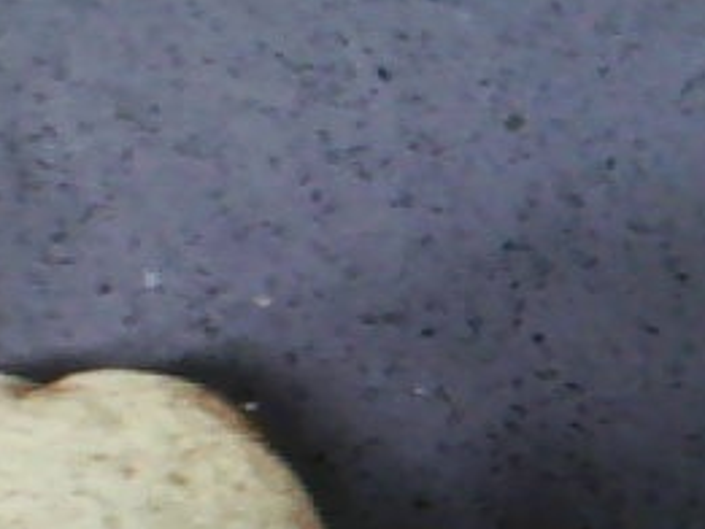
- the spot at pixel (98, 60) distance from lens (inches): 10.6
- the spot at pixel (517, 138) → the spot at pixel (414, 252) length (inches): 1.2
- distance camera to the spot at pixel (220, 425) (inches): 8.4
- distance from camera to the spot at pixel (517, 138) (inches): 10.3
